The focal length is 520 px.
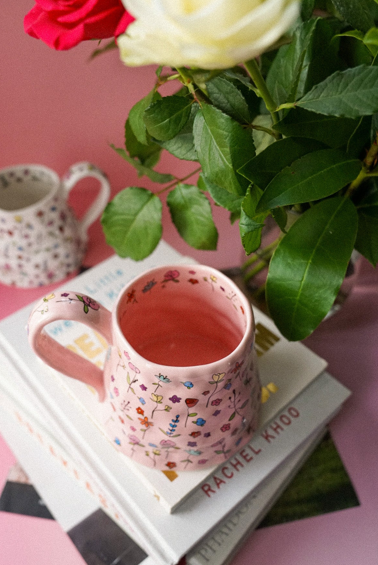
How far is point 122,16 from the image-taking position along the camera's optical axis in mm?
270

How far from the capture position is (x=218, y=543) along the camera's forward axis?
1.40ft

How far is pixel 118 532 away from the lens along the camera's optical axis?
47cm

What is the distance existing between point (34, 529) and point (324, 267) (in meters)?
0.36

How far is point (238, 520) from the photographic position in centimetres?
44

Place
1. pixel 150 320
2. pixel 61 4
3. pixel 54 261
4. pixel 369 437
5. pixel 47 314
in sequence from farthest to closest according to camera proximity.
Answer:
pixel 54 261
pixel 369 437
pixel 150 320
pixel 47 314
pixel 61 4

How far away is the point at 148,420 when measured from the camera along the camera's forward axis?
0.36 m

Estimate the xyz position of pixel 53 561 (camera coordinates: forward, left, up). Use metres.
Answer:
(0.46, 0.12, -0.25)

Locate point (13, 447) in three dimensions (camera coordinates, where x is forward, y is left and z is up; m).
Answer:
(0.52, 0.18, -0.17)

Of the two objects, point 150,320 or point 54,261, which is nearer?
point 150,320

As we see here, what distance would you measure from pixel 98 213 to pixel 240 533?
408mm

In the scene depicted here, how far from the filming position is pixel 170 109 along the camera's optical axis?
12.8 inches

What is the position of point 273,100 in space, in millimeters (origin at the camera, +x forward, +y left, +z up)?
(338, -55, 119)

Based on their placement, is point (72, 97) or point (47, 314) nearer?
point (47, 314)

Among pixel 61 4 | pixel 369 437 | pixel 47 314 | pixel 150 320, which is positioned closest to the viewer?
pixel 61 4

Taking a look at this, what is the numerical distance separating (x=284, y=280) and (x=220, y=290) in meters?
0.06

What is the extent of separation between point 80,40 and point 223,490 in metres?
0.34

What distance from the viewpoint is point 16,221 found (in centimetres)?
57

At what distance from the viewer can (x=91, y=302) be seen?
0.36m

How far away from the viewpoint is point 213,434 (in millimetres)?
376

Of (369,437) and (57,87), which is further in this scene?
(57,87)

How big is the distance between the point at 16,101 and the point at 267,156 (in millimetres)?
452

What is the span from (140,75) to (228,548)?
53 centimetres
